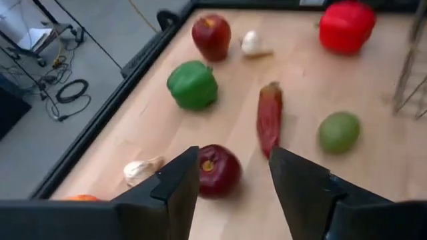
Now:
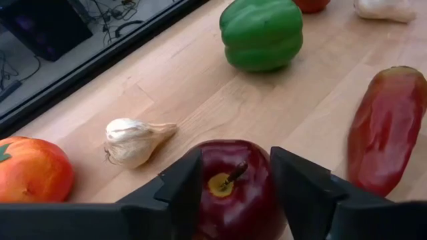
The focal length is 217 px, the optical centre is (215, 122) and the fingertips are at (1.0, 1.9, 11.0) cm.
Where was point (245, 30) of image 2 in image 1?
[184, 89]
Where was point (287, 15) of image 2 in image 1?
[203, 75]
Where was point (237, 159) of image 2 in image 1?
[210, 153]
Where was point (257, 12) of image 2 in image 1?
[187, 78]
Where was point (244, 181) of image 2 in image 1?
[217, 160]
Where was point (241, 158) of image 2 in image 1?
[212, 152]
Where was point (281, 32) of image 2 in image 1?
[204, 84]
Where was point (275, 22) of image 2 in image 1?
[198, 81]
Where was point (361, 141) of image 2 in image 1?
[260, 128]
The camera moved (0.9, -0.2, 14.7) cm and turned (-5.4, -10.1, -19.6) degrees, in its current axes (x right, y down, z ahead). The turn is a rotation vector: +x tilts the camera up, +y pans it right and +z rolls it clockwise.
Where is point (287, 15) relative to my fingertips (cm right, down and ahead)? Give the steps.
Match in image 1: (203, 75)
Lens distortion: small
Without the rotation = (203, 75) rotated by (5.4, 10.1, 19.6) degrees = (262, 58)
Shift in y = 58 − 15 = 43 px
Pixels from centre = 58 − 122 = -64 px
Depth = (focal length × move down − pixels from centre × move ahead) ÷ shift = (217 × (-0.2) − (-64) × 14.7) ÷ 43 = (-43.4 − (-940.8)) ÷ 43 = 897.4 ÷ 43 = 20.9 cm
Right of the camera = (x − centre x) × depth ÷ focal length = (287 − 215) × 20.9 ÷ 217 = 6.9 cm
Down from the camera = (y − centre y) × depth ÷ focal length = (15 − 122) × 20.9 ÷ 217 = -10.3 cm
From the fingertips = (right, down, depth) − fingertips = (6.9, -10.3, 20.9) − (1.0, 1.9, 11.0) = (5.9, -12.2, 9.9) cm
Would the fingertips close on that exact spot? no
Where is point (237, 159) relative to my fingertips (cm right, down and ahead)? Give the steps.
Match in image 1: (210, 153)
Lens distortion: small
Without the rotation = (210, 153) rotated by (5.4, 10.1, 19.6) degrees = (241, 136)
Shift in y = 136 − 159 = -23 px
Pixels from centre = 136 − 122 = 14 px
Depth = (focal length × move down − pixels from centre × move ahead) ÷ shift = (217 × (-0.2) − 14 × 14.7) ÷ (-23) = (-43.4 − 205.8) ÷ (-23) = -249.2 ÷ (-23) = 10.8 cm
Right of the camera = (x − centre x) × depth ÷ focal length = (237 − 215) × 10.8 ÷ 217 = 1.1 cm
Down from the camera = (y − centre y) × depth ÷ focal length = (159 − 122) × 10.8 ÷ 217 = 1.8 cm
From the fingertips = (right, down, depth) − fingertips = (1.1, 1.8, 10.8) − (1.0, 1.9, 11.0) = (0.1, -0.1, -0.2) cm
Would the fingertips close on that exact spot? yes
